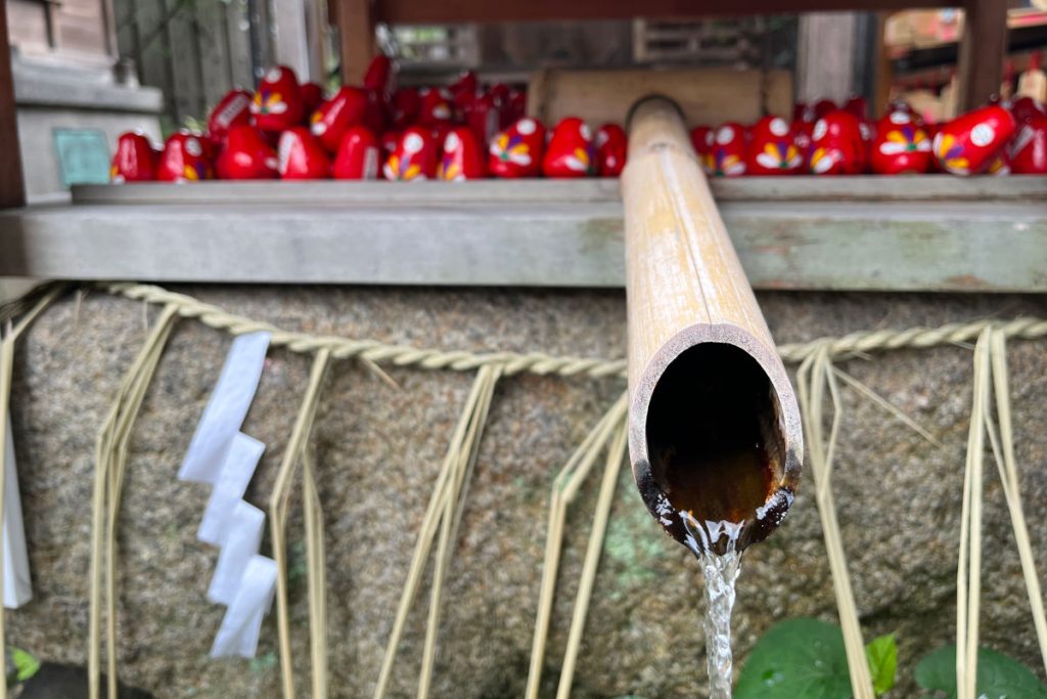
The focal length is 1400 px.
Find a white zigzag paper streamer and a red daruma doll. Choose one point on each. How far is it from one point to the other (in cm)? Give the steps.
White zigzag paper streamer: pixel (228, 503), depth ≈ 109.8 cm
Red daruma doll: pixel (277, 100), depth ≈ 138.8 cm
Gap in the image plane ≈ 36.5 cm
Depth gap = 138.8 − 109.8 = 29.0 cm
Distance = √(gap in the image plane² + depth gap²) = √(36.5² + 29.0²) = 46.6 cm
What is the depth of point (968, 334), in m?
1.03
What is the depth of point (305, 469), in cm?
108.2
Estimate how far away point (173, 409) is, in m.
1.11
